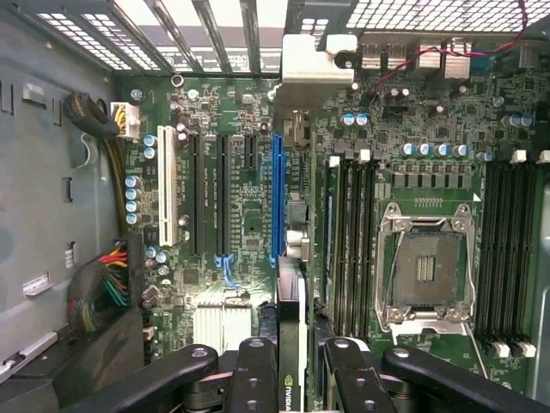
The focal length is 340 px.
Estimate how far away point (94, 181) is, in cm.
22.3
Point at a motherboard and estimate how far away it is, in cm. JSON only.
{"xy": [411, 180], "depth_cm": 25.0}
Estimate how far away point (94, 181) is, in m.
0.224
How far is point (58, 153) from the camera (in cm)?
18.7
